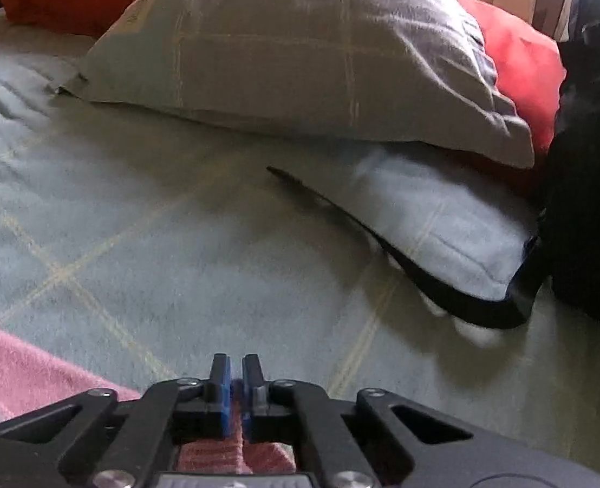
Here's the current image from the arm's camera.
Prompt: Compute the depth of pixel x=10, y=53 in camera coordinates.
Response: 43.6 centimeters.

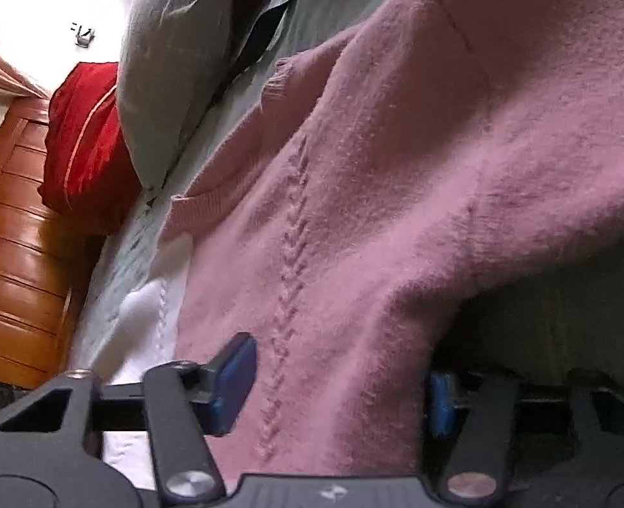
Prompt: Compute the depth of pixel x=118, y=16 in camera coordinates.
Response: 209.7 centimeters.

